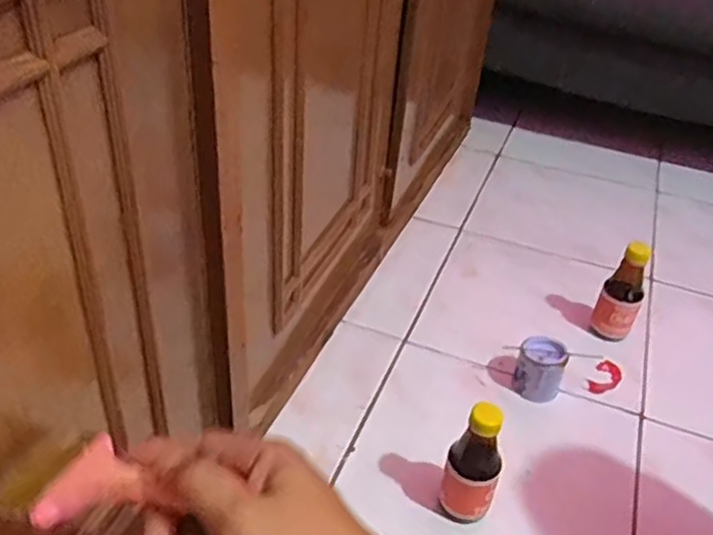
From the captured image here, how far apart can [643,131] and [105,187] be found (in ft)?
4.098

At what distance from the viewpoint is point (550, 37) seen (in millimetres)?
1340

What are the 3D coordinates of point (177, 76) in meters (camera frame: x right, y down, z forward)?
(-0.123, -0.131, 0.470)

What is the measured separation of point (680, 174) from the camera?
1382mm

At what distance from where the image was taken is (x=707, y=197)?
1.311 metres

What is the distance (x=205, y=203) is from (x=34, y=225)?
178 mm

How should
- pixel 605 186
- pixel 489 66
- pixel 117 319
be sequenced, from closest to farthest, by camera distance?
pixel 117 319 → pixel 605 186 → pixel 489 66

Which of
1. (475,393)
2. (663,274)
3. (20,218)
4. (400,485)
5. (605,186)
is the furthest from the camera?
(605,186)

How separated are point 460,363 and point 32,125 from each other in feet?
2.063

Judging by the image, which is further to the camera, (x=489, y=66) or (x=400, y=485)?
(x=489, y=66)

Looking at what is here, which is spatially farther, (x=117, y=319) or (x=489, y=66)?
(x=489, y=66)

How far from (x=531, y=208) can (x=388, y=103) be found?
0.356 meters

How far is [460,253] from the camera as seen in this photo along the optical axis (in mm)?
1084

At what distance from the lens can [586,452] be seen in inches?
30.19

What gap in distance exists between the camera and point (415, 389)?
823 millimetres

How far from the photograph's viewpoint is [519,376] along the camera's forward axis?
82.9cm

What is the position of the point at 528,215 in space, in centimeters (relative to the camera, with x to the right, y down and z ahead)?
(28.8, -8.6, 114.8)

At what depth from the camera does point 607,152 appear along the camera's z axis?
1.403m

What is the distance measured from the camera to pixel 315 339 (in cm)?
83.2

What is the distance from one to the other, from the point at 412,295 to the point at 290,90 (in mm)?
460

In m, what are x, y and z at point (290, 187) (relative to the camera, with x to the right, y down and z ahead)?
(-0.064, -0.078, 0.673)

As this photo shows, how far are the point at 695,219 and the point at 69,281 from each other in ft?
3.704

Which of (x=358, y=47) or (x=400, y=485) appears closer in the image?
(x=400, y=485)
